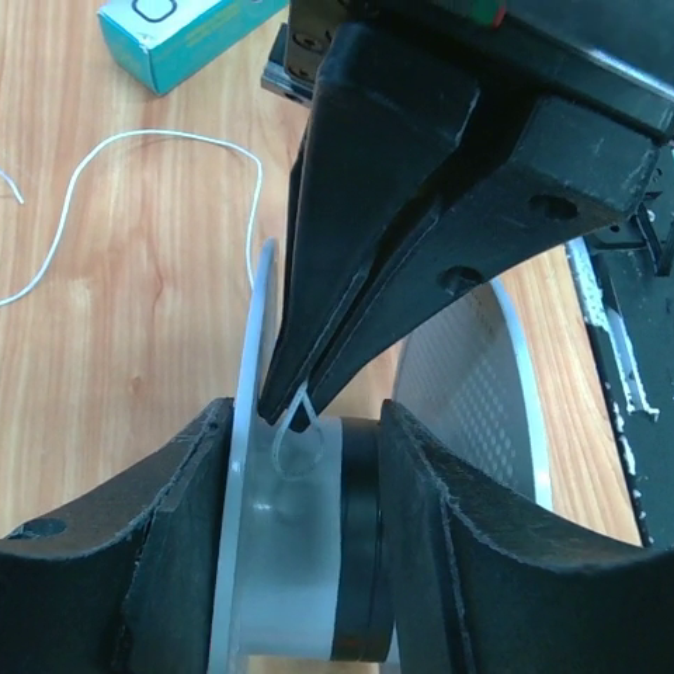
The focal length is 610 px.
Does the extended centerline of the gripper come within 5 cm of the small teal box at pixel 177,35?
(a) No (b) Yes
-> a
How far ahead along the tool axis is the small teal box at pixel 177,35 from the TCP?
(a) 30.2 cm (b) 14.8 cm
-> a
